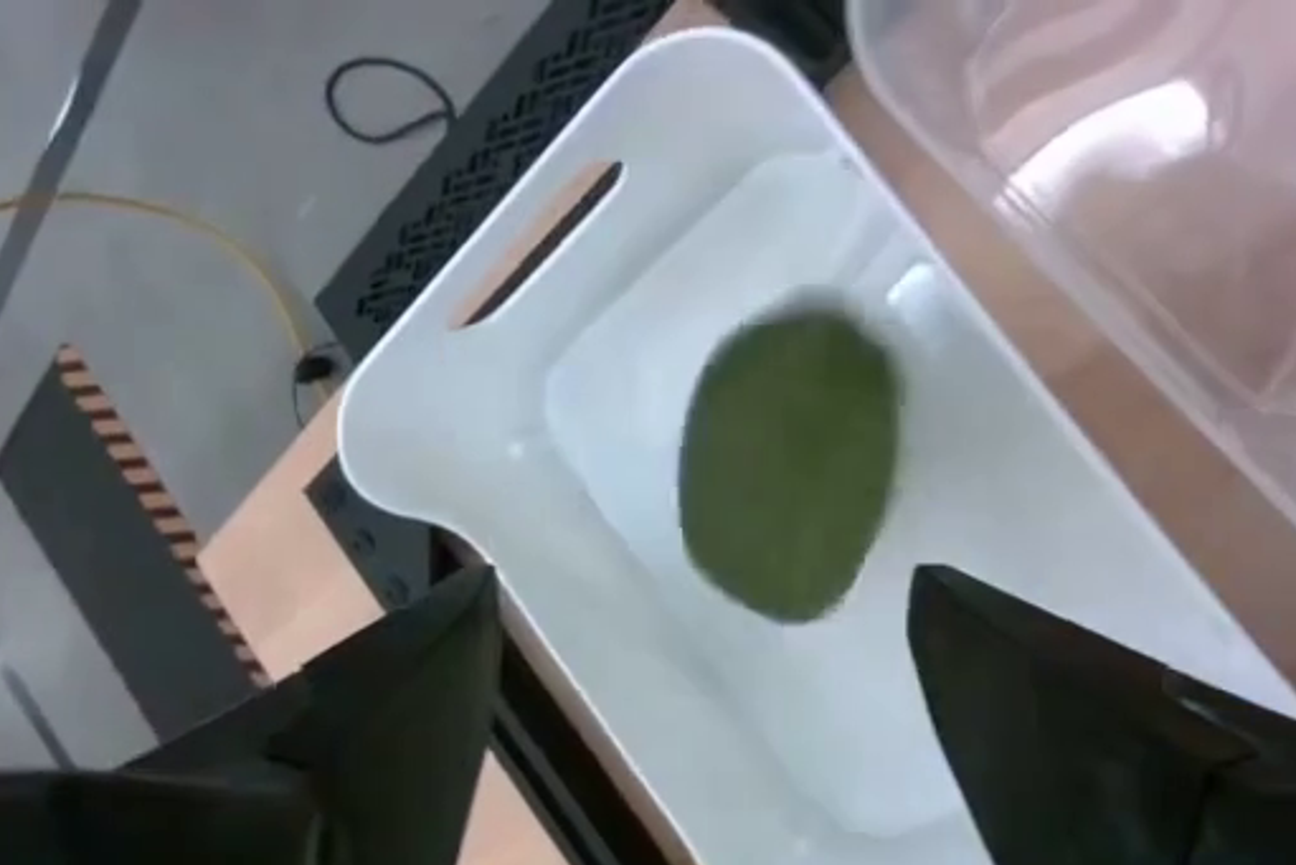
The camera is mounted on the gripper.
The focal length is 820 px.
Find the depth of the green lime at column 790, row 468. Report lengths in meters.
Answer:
0.236 m
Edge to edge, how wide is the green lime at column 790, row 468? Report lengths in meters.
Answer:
0.062 m
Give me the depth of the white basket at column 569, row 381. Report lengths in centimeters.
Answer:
26.2 cm
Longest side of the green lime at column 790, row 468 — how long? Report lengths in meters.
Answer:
0.092 m
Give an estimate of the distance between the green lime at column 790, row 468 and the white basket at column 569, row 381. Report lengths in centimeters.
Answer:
7.5 cm
